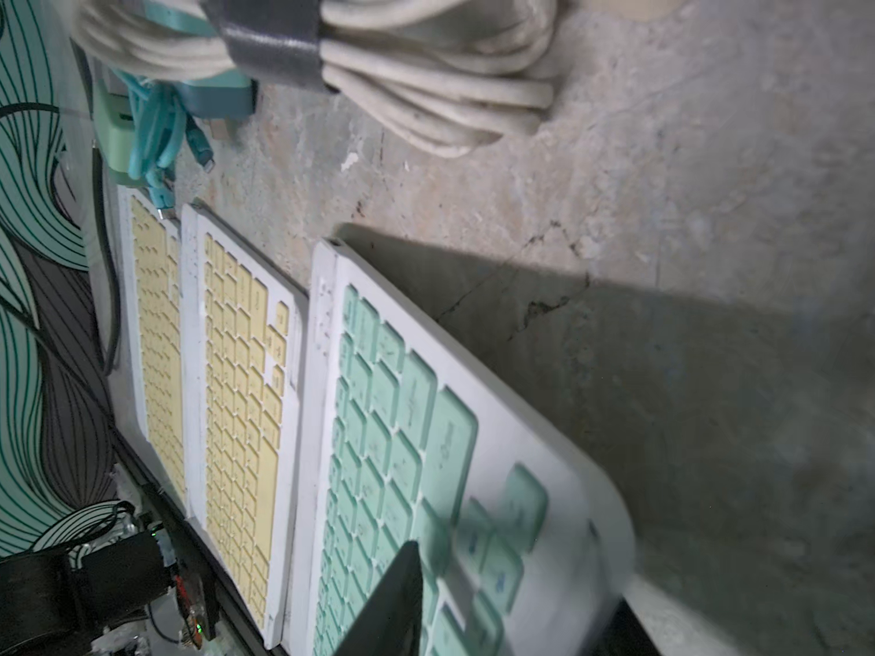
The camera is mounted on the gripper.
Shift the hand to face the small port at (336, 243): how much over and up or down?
Left by 5.9 cm and up by 5.3 cm.

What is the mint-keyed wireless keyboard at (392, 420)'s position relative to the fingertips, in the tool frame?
Left by 2.9 cm, up by 1.7 cm and forward by 3.1 cm.

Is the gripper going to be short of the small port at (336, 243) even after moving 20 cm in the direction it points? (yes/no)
No.

